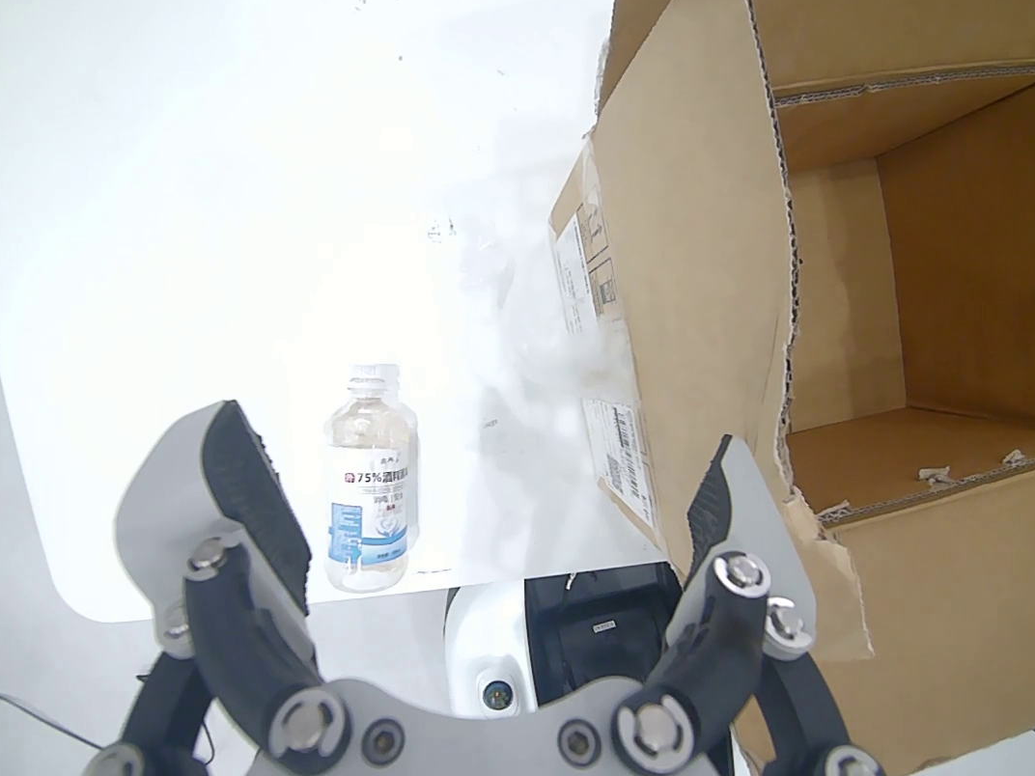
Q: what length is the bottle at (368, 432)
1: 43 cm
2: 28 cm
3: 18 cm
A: 3
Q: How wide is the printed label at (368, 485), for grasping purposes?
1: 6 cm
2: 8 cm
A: 1
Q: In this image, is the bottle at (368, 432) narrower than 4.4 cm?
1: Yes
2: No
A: 2
